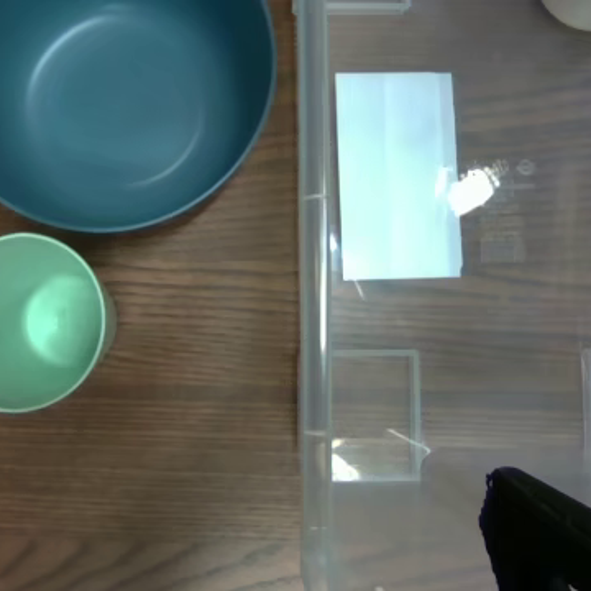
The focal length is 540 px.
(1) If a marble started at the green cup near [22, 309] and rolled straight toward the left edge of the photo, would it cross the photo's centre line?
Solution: no
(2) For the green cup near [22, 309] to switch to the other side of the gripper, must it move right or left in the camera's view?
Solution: right
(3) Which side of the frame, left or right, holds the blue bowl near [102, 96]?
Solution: left
